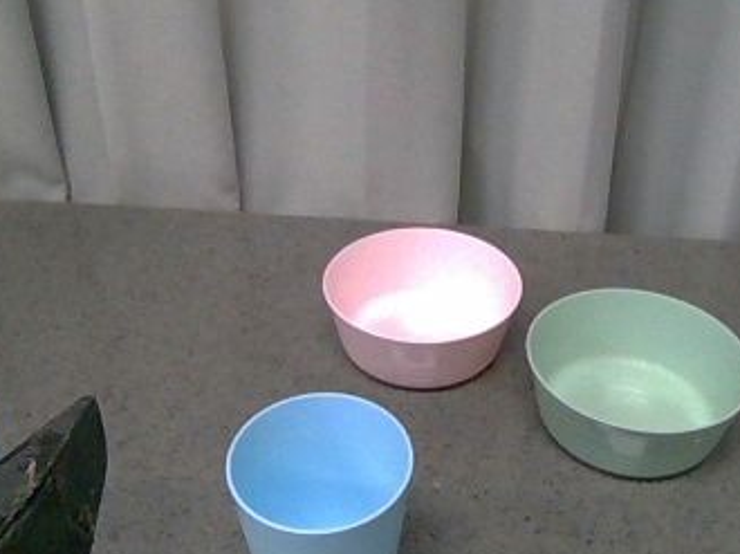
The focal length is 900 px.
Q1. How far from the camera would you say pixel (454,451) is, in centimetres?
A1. Roughly 49.0 centimetres.

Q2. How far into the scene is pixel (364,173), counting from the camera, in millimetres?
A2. Roughly 680 millimetres.

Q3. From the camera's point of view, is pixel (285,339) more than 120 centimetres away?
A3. Nope.

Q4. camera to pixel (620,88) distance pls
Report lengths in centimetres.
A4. It's 62.7 centimetres away.

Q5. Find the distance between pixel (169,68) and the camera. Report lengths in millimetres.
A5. I'd say 637 millimetres.

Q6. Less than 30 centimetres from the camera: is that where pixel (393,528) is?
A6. Nope.

